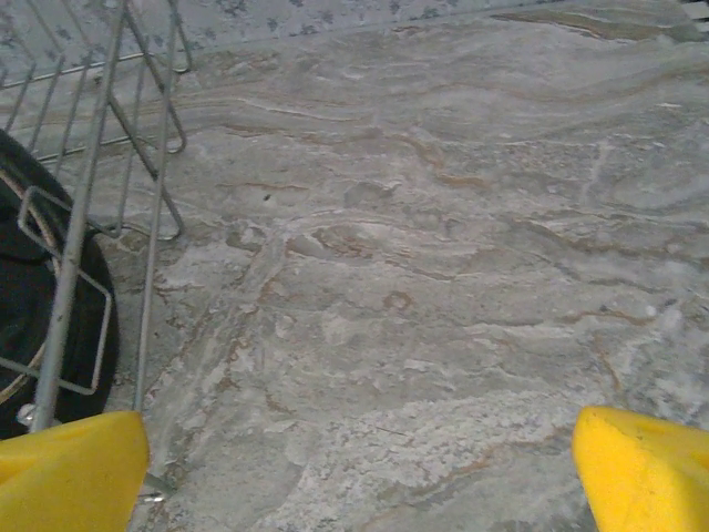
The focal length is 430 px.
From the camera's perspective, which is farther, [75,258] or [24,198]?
[24,198]

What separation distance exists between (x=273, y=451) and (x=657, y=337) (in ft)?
0.621

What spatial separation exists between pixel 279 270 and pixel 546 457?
16.4 cm

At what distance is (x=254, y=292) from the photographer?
0.248 m

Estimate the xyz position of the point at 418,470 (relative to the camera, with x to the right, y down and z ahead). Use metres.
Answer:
(0.027, 0.089, 0.188)

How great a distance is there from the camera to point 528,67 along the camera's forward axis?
0.321 m

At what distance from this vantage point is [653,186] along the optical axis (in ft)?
0.817

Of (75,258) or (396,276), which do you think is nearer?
(75,258)

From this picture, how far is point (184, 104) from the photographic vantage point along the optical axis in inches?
13.93

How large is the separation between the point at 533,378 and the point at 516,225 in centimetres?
8.9

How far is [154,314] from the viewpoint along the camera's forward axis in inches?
9.80

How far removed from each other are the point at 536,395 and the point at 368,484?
0.086 meters

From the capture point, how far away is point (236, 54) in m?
0.383

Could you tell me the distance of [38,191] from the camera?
19.7 centimetres

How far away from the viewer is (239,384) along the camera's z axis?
0.220 m

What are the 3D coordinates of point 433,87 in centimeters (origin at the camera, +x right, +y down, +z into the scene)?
(5.8, -13.4, 32.3)

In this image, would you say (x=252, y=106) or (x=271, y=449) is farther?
(x=252, y=106)

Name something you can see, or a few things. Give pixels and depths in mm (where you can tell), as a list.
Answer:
- glossy black plate (22, 299): 189 mm
- wire dish rack (111, 144)
